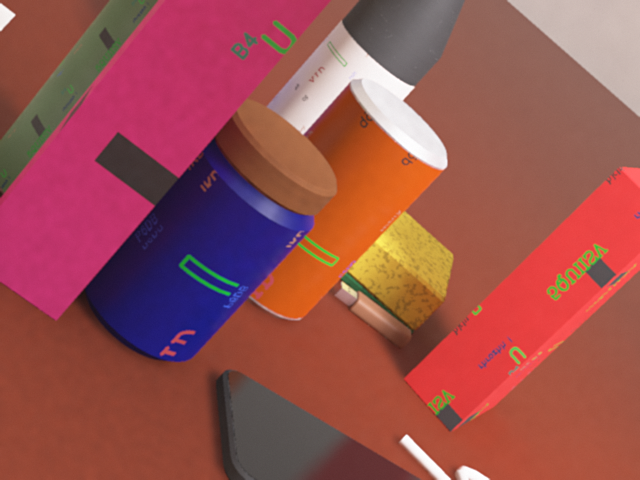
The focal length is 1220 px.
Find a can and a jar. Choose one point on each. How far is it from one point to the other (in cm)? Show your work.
Can: pixel (368, 196), depth ≈ 60.8 cm
Jar: pixel (213, 236), depth ≈ 49.1 cm
Offset across the image ≈ 7.0 cm
Depth offset = 60.8 - 49.1 = 11.7 cm
Total distance = √(offset across the image² + depth offset²) = √(7.0² + 11.7²) = 13.6 cm
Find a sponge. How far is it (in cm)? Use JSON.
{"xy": [403, 272], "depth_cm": 74.6}
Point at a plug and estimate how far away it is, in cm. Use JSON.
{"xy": [374, 315], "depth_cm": 72.5}
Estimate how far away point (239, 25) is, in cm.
44.3
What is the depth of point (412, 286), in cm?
74.8
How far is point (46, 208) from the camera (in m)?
0.47
